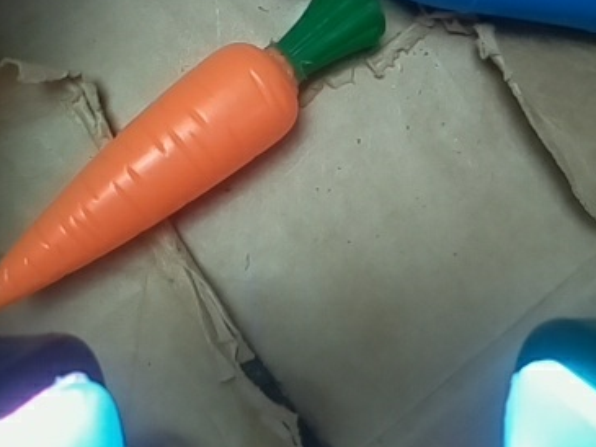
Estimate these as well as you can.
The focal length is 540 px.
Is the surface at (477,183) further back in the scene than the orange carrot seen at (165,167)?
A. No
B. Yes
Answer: B. Yes
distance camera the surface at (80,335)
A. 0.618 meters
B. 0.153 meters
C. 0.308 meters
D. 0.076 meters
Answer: B. 0.153 meters
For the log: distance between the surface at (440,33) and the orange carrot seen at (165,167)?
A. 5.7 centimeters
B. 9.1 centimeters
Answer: B. 9.1 centimeters
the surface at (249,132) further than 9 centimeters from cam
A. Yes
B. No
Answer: A. Yes
